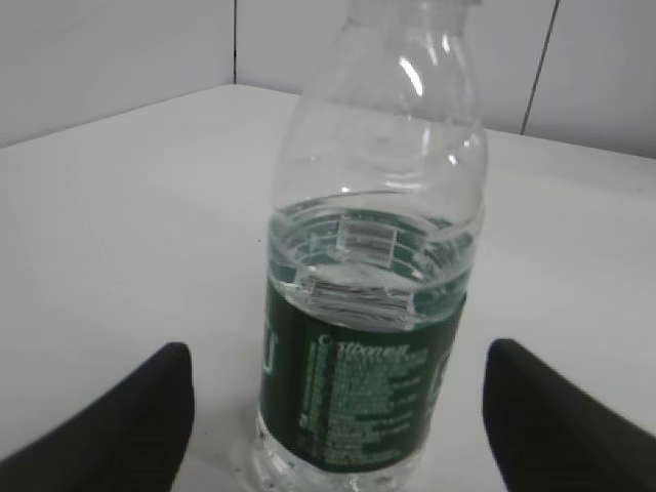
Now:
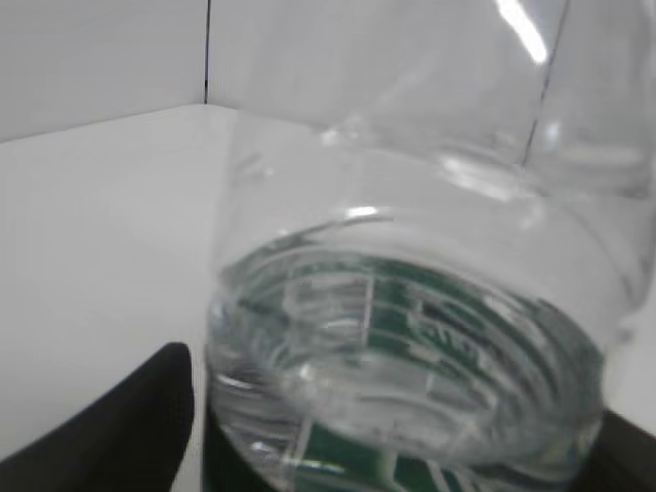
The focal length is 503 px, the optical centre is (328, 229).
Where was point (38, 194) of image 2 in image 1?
[104, 171]
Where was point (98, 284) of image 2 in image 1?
[161, 238]
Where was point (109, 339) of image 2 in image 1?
[174, 275]
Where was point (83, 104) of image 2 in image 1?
[128, 91]
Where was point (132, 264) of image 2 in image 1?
[184, 224]
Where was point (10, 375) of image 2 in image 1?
[111, 298]
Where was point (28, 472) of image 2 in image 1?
on the gripper
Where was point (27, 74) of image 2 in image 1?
[82, 69]
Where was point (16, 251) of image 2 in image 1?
[97, 216]
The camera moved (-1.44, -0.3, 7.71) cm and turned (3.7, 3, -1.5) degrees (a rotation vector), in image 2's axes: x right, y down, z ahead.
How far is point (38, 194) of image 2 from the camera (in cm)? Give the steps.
Same point in image 1: (104, 171)
Lens distortion: small
Without the rotation = (104, 171) rotated by (-3.7, -3, 1.5) degrees = (74, 196)
Shift in x = 74 - 38 = 36 px
Pixels from centre = 74 - 328 = -254 px
Depth = (focal length * move right - pixels from centre * move ahead) / shift = (503 * (-1.44) - (-254) * 7.71) / 36 = (-724.32 - (-1958.34)) / 36 = 1234.02 / 36 = 34.3 cm
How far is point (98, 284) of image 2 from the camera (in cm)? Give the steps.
Same point in image 1: (161, 238)
Lens distortion: small
Without the rotation = (161, 238) rotated by (-3.7, -3, 1.5) degrees = (130, 266)
Shift in x = 130 - 98 = 32 px
Pixels from centre = 130 - 328 = -198 px
Depth = (focal length * move right - pixels from centre * move ahead) / shift = (503 * (-1.44) - (-198) * 7.71) / 32 = (-724.32 - (-1526.58)) / 32 = 802.26 / 32 = 25.1 cm
